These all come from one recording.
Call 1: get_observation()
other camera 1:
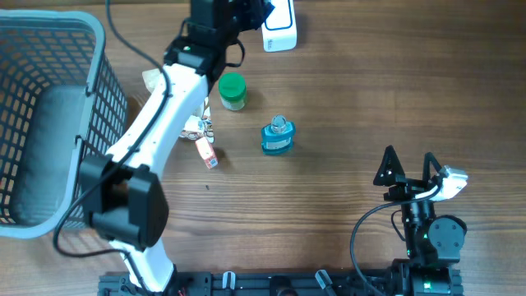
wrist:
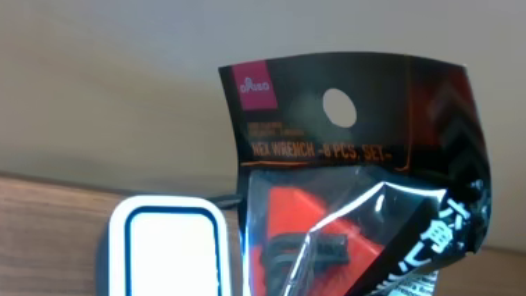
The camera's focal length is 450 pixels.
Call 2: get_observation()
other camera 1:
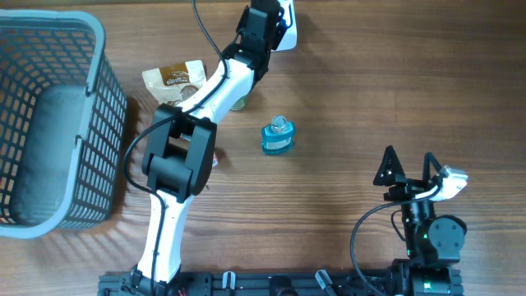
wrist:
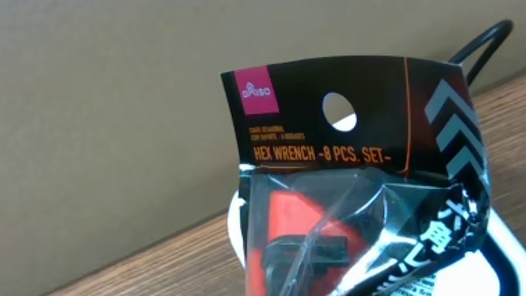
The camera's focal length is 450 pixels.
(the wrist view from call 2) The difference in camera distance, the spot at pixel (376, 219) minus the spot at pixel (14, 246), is -185 millimetres.
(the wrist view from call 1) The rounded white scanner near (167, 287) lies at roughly 303 millimetres from the camera.
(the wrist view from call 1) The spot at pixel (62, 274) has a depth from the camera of 349 millimetres.
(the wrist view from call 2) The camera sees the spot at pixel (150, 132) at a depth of 253 millimetres.
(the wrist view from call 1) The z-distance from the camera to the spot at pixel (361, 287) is 93 millimetres.
